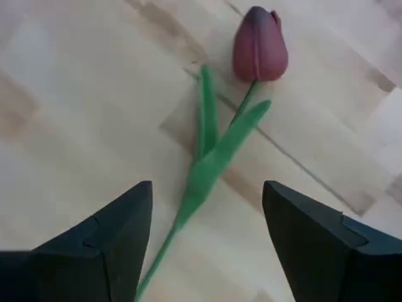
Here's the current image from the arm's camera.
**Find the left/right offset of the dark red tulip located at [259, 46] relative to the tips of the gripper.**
Right: 3.3 centimetres.

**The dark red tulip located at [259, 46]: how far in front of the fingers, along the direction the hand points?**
~8.5 centimetres.

